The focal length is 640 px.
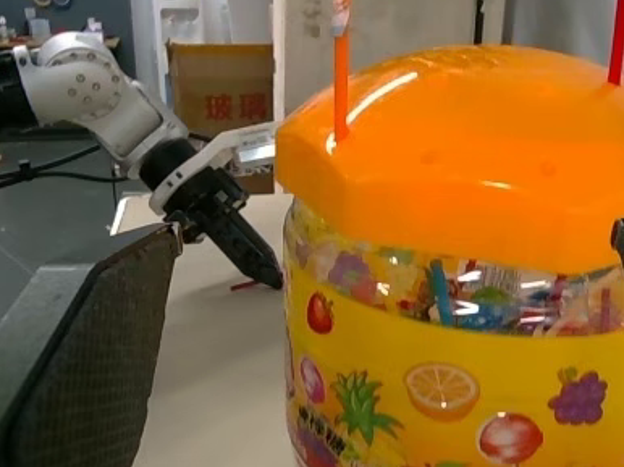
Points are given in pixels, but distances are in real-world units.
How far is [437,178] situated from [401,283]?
0.028 m

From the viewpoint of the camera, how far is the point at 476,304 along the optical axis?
0.498 feet

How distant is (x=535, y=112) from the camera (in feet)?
0.547

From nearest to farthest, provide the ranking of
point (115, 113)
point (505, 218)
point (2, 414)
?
point (2, 414)
point (505, 218)
point (115, 113)

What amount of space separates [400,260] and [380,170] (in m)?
0.023

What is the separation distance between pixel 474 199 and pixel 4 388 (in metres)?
0.112

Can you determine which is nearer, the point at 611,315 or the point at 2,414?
the point at 2,414

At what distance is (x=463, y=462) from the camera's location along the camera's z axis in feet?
0.543

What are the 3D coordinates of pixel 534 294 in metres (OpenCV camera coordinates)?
(0.053, 0.015, 0.150)

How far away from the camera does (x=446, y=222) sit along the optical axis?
0.153 meters

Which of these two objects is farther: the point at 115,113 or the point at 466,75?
the point at 115,113

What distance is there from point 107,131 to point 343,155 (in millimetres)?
335

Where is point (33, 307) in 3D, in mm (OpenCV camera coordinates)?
(-30, 8, 73)

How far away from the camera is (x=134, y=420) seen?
0.087 meters

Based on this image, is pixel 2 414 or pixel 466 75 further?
pixel 466 75

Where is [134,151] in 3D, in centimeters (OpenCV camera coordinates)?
(-12.6, -6.0, 47.0)

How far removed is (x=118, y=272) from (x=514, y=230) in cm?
9.8

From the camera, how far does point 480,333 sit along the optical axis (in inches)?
5.88

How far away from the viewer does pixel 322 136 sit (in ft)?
0.585

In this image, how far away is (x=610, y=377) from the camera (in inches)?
6.10

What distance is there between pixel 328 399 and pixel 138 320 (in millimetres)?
105

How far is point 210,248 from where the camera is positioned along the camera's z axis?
0.604 metres

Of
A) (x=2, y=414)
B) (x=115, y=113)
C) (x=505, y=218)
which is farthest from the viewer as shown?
(x=115, y=113)
